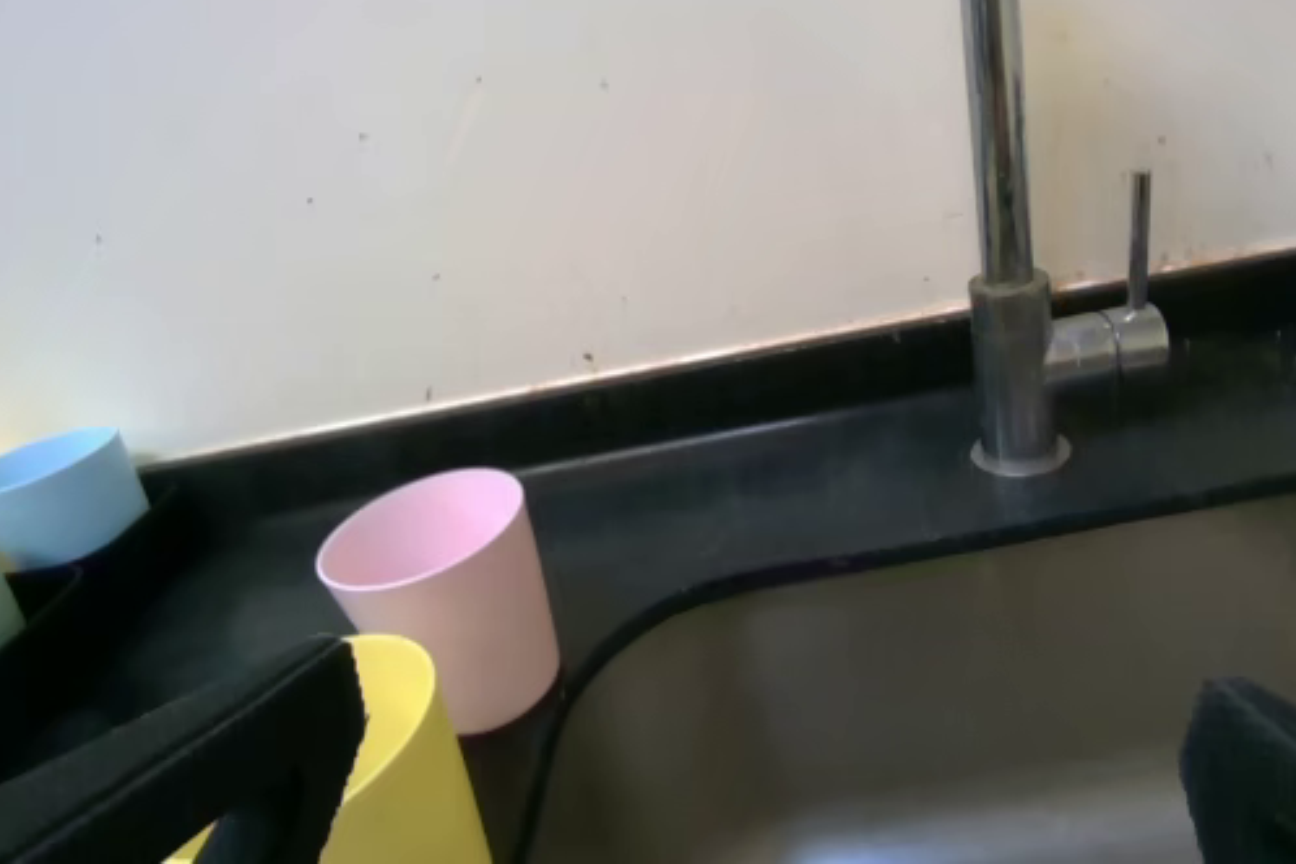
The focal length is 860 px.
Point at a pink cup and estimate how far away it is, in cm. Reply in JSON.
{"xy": [407, 592], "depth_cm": 29.4}
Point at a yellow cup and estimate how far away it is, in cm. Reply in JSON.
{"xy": [407, 815], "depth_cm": 21.8}
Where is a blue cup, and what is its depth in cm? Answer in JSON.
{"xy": [55, 498], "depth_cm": 44.3}
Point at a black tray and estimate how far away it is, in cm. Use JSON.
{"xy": [84, 599], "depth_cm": 43.0}
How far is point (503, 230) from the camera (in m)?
0.475
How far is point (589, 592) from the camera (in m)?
0.401
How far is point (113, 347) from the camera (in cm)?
49.1
